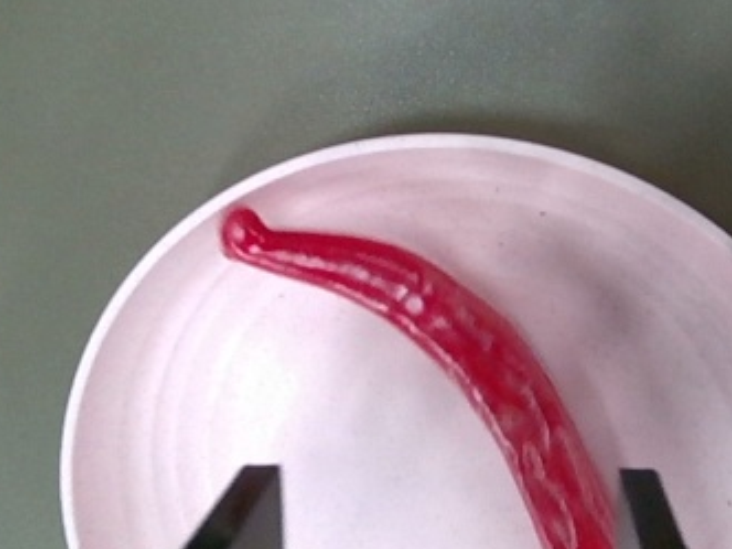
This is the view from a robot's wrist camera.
### At what distance from the camera does the spot at pixel x=422, y=265 appear (millimeters)? No need to be exact. Number only.
209

### Does this frame include the red chili? (Y/N)
Y

### How far does the camera sit from the spot at pixel x=325, y=532 (millimeters)? No need to be exact. Number only.
243

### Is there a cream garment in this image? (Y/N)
N

